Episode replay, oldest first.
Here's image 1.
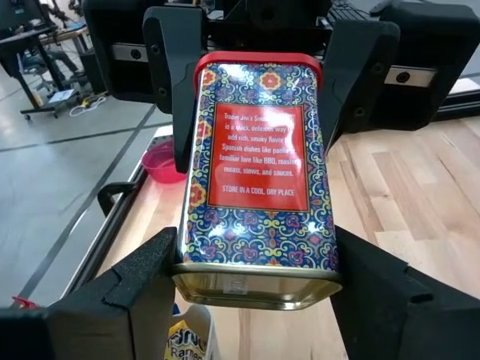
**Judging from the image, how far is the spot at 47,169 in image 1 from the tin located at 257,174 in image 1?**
Approx. 317.5 centimetres

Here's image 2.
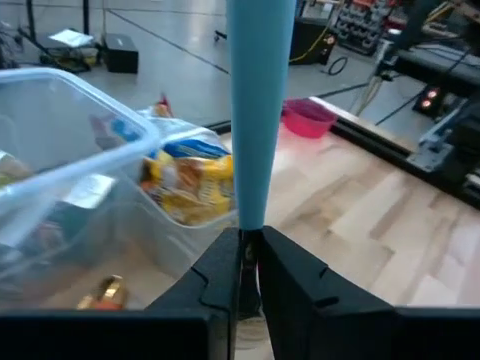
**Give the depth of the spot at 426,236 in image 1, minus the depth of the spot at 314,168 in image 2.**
-19.4 centimetres

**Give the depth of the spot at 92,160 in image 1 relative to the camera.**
Approx. 274.0 centimetres

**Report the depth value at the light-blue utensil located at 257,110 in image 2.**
Approx. 7.6 centimetres

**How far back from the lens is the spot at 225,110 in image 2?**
Approx. 282.2 centimetres

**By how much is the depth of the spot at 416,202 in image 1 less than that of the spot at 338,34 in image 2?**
469.6 centimetres

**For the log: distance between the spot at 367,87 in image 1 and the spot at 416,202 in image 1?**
Approx. 38.3 centimetres

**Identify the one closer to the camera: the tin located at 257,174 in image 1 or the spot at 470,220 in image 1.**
The tin located at 257,174 in image 1

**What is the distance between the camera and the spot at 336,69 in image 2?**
Approx. 476.3 centimetres

